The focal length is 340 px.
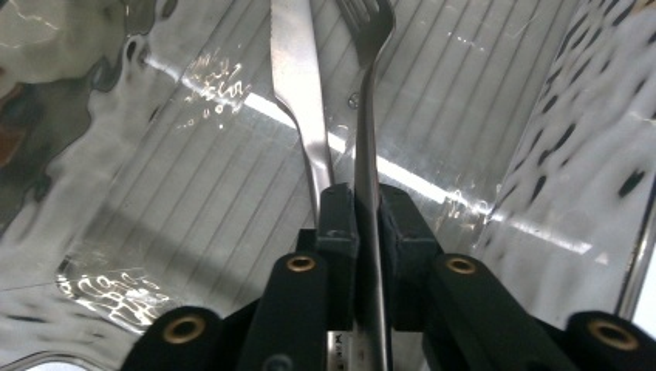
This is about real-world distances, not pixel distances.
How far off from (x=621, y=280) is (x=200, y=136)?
0.146 metres

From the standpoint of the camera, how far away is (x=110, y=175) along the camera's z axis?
0.467ft

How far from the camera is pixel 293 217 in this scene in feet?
0.466

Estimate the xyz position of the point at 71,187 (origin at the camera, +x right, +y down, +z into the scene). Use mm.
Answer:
(-102, 1, 133)

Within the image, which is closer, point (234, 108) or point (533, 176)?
point (533, 176)

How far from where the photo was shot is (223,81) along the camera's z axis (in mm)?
150

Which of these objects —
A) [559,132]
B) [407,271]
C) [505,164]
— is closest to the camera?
[407,271]

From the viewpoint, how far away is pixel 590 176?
0.318ft

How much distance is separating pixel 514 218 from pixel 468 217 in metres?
0.021

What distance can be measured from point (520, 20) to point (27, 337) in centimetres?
25.3

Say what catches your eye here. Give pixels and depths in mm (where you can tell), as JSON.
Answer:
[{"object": "metal fork", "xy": [364, 116]}, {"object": "metal knife", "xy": [299, 85], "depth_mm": 149}, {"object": "clear bin", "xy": [192, 192]}]

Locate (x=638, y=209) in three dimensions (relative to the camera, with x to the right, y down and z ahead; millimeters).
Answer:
(72, 6, 77)

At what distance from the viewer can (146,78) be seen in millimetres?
140

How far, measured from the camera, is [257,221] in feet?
0.464

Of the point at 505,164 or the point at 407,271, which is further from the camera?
the point at 505,164

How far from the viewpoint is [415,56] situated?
155 mm

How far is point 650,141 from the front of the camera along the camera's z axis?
0.082 metres
